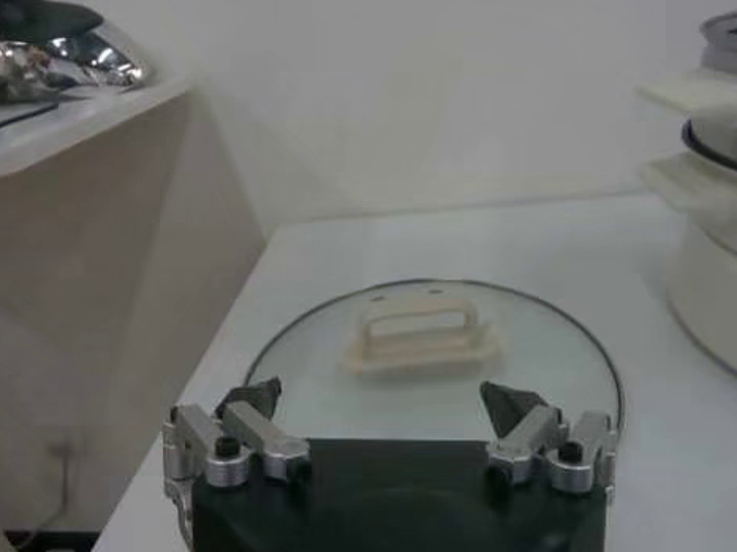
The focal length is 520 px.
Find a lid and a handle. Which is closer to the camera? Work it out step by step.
Lid: at (385, 358), depth ≈ 37.4 cm
Handle: at (701, 195), depth ≈ 31.9 cm
Compare the depths: 31.9 < 37.4
Closer: handle
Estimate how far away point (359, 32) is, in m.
0.582
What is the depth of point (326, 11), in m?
0.575
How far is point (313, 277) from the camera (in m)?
0.557
